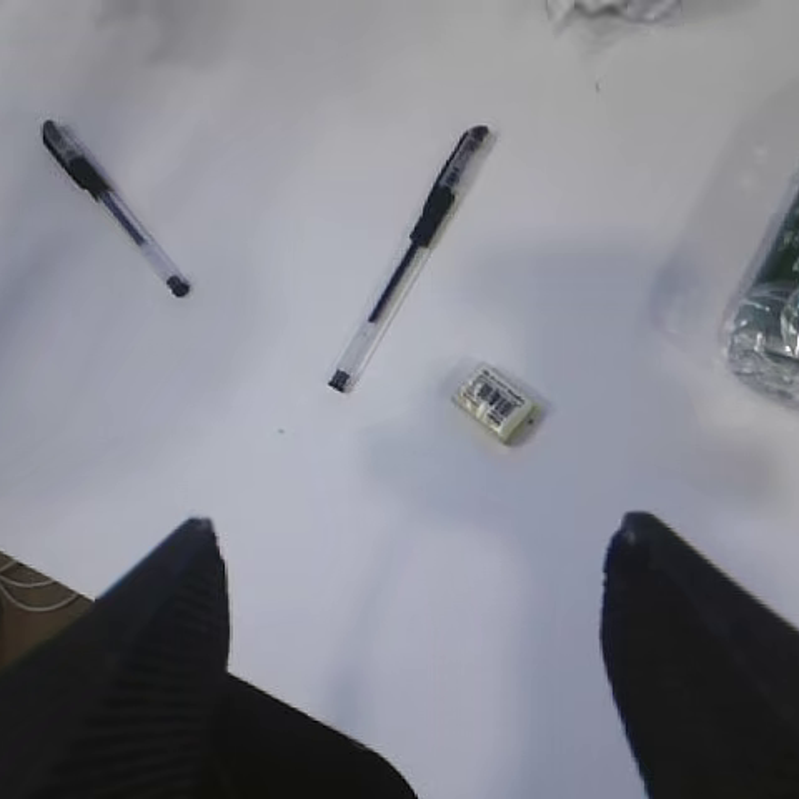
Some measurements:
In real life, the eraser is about 3.3 centimetres long.
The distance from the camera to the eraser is 35.9 centimetres.
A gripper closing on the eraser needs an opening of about 2.4 centimetres.
